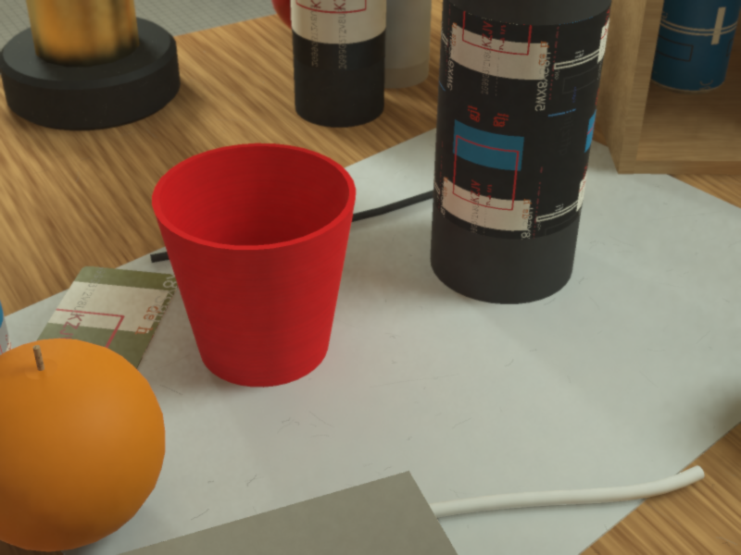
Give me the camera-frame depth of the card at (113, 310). 54.4 cm
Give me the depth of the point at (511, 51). 47.2 cm
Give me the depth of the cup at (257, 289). 45.5 cm
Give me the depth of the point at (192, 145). 68.6 cm
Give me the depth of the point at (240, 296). 45.8 cm
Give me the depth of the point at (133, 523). 43.4 cm
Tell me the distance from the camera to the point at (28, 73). 68.8 cm
